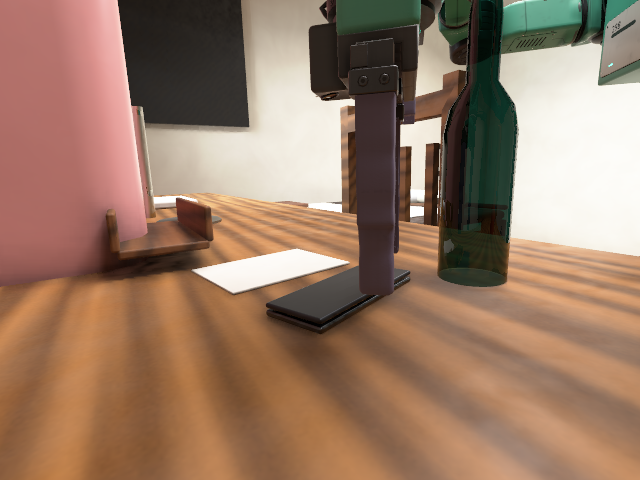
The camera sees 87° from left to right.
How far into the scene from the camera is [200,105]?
2470mm

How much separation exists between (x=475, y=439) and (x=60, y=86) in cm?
43.7

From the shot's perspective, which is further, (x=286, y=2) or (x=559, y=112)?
(x=559, y=112)

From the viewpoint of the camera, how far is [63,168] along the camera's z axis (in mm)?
345

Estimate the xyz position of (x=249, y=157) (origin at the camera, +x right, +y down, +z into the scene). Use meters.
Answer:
(-0.570, -0.667, 2.750)

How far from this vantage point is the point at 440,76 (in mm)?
3667

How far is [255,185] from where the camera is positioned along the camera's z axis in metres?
2.81

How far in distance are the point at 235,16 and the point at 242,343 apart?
2.91m

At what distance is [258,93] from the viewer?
2.71 meters

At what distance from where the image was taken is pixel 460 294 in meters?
0.28

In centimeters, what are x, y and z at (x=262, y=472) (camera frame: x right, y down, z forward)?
(-2.0, 8.0, 11.7)

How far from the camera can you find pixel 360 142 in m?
0.16

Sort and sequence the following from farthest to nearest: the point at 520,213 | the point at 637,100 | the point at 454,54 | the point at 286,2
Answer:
the point at 520,213 → the point at 637,100 → the point at 286,2 → the point at 454,54

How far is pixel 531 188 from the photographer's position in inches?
152.27

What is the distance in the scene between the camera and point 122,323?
240 mm

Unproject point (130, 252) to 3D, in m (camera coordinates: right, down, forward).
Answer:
(-0.191, 0.013, 0.342)

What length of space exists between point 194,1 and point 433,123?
254.2cm

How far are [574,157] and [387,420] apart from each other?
14.118 ft

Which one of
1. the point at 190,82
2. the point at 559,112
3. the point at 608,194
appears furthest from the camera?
the point at 559,112

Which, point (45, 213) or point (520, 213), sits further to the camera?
point (520, 213)

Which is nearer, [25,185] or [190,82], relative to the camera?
[25,185]

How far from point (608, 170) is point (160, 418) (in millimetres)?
4252

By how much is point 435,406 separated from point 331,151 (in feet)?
10.20
